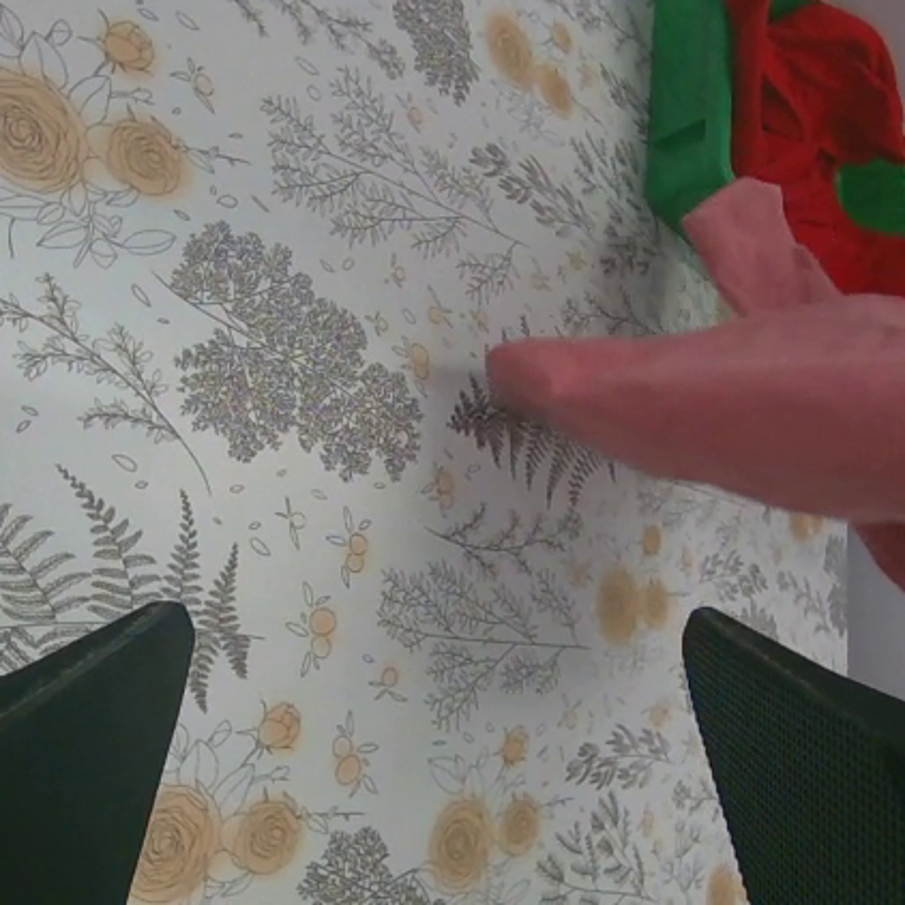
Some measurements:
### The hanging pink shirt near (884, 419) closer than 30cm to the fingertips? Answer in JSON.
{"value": true}

